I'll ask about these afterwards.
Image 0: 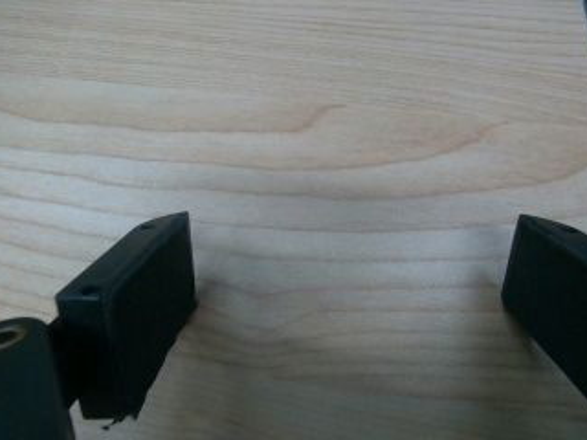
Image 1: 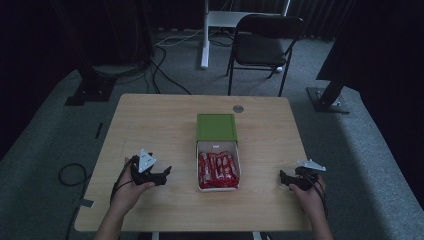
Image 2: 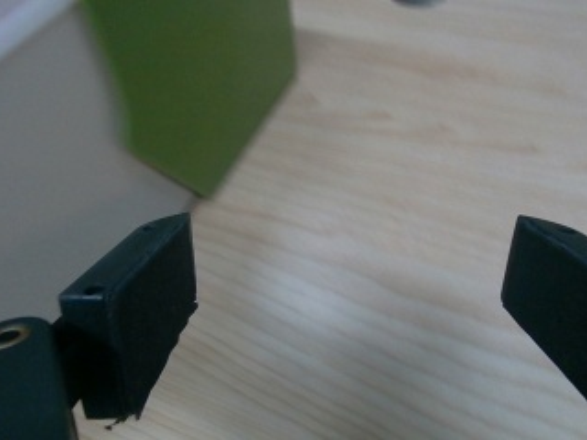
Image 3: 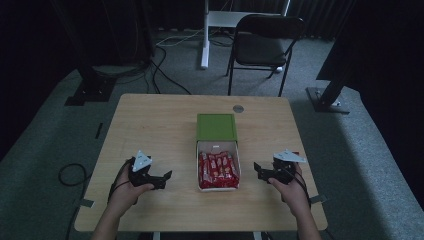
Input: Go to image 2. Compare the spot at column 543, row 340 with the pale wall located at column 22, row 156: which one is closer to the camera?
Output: the spot at column 543, row 340
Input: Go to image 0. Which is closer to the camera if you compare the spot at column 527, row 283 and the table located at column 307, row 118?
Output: the spot at column 527, row 283
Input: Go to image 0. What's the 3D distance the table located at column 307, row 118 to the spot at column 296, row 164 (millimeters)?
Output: 19 mm
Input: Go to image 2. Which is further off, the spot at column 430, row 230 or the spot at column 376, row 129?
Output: the spot at column 376, row 129
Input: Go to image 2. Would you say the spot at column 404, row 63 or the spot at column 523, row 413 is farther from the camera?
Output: the spot at column 404, row 63
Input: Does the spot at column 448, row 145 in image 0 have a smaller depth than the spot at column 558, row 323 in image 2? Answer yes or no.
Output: no
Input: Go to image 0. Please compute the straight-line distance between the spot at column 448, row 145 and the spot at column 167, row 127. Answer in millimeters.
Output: 90 mm
